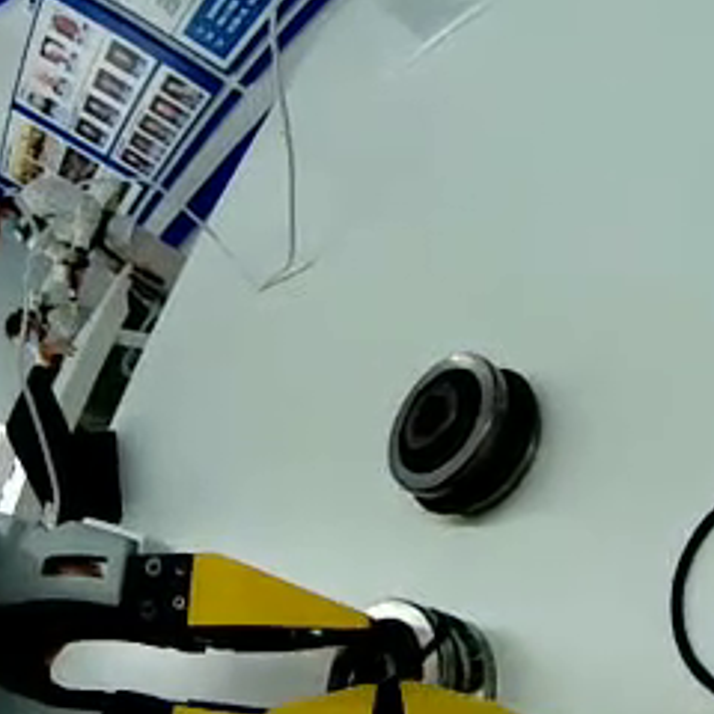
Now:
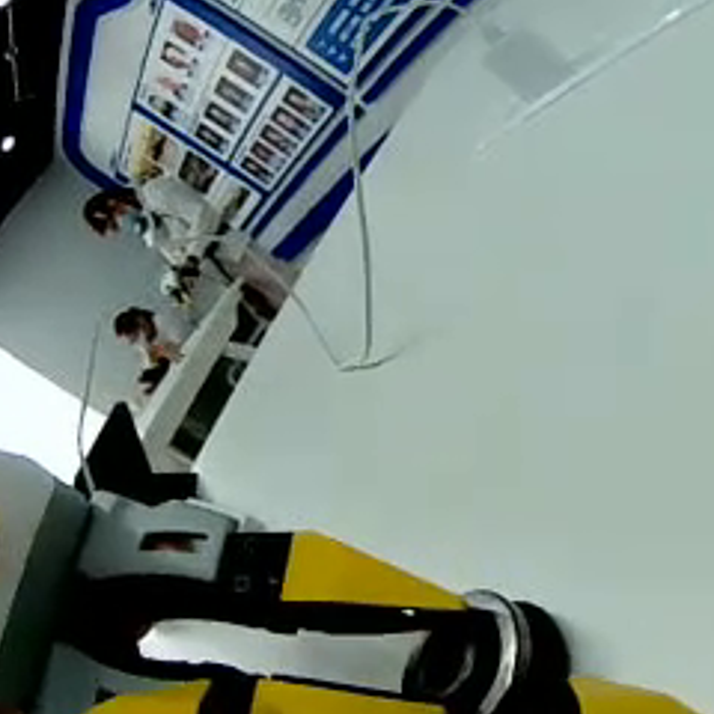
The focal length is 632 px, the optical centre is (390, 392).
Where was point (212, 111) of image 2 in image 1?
[91, 105]
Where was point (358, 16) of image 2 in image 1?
[236, 0]
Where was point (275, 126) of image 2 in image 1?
[154, 116]
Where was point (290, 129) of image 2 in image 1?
[168, 118]
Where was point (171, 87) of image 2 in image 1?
[50, 83]
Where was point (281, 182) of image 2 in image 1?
[161, 172]
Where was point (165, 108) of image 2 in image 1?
[44, 105]
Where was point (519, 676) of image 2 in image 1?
[503, 407]
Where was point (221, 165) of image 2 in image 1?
[101, 159]
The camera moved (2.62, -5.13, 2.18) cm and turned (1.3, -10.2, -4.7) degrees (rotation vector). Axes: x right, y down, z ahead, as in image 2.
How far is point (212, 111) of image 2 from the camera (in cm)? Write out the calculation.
Same point in image 1: (91, 105)
Lens distortion: too large to triangulate
Depth by eye ≈ 294.4 cm
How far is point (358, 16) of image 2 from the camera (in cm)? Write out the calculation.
Same point in image 1: (236, 0)
Lens distortion: too large to triangulate
Depth by eye ≈ 217.9 cm
